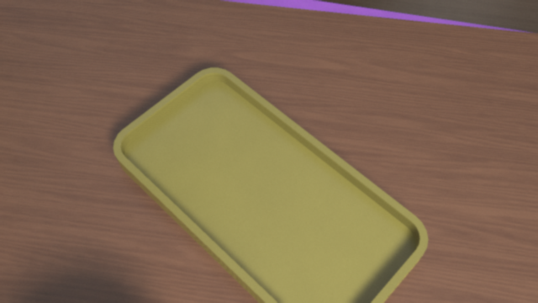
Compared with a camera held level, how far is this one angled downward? about 59°
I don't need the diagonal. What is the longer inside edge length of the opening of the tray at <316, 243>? about 8.5 inches
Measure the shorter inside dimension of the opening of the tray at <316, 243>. about 4.1 inches
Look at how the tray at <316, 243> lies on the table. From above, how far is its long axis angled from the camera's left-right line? about 44°
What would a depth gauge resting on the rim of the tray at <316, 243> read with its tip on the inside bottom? about 0.4 inches
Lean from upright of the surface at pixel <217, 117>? about 90°
